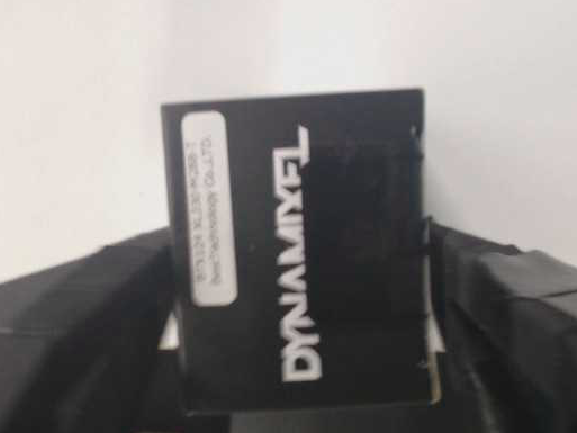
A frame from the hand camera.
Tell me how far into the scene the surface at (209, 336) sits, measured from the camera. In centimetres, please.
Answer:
13.2 centimetres
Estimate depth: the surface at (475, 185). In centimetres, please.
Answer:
18.8 centimetres
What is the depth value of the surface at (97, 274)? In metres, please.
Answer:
0.112 metres
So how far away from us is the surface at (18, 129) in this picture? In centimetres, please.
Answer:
19.3 centimetres
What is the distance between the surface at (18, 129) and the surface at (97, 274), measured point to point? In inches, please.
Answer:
3.8 inches
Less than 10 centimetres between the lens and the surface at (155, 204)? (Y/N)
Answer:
N
